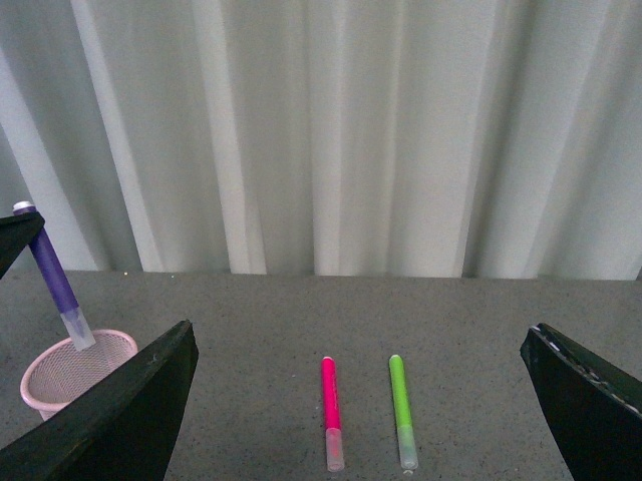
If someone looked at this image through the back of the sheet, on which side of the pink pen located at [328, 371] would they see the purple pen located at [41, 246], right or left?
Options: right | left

right

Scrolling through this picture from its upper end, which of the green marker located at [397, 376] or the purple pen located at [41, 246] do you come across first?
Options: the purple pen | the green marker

the purple pen

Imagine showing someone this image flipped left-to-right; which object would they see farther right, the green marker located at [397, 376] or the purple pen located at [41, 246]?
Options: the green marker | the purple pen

the purple pen

